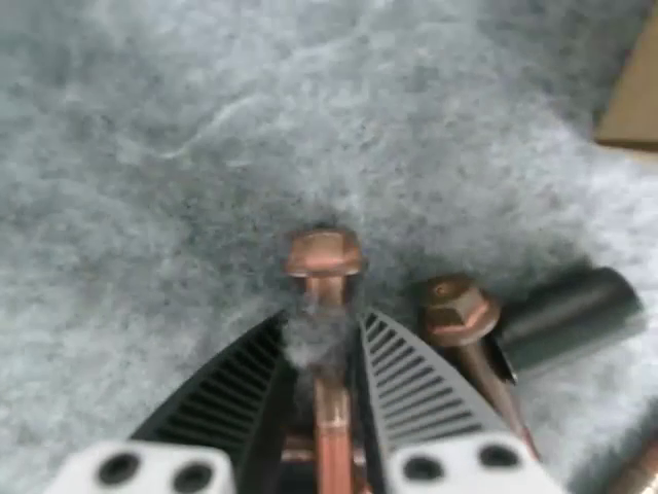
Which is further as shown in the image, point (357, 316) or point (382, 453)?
point (357, 316)

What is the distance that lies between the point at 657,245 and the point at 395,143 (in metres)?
0.072

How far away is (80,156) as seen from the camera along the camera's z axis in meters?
0.106

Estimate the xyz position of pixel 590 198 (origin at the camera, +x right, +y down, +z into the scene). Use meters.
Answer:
(0.063, -0.012, 0.113)

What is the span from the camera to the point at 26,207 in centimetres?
10.9

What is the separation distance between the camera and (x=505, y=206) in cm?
11.3

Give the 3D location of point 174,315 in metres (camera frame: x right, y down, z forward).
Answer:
(-0.039, 0.017, 0.117)

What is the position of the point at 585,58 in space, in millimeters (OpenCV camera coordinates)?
(58, -43, 105)

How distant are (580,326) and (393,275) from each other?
0.044 meters

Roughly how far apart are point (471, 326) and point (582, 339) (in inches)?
1.00

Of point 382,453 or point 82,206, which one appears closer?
point 382,453

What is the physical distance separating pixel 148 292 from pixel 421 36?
0.088 meters

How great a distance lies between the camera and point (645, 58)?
102 millimetres

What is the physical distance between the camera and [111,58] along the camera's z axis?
10.2 centimetres

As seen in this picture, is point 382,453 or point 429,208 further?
point 429,208

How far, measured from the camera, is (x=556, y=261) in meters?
0.117

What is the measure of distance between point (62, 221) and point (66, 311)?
23mm

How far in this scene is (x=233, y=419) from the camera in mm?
89

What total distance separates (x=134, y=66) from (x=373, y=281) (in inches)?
2.91

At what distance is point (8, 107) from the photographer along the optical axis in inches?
4.07

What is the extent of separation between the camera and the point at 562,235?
0.115 meters
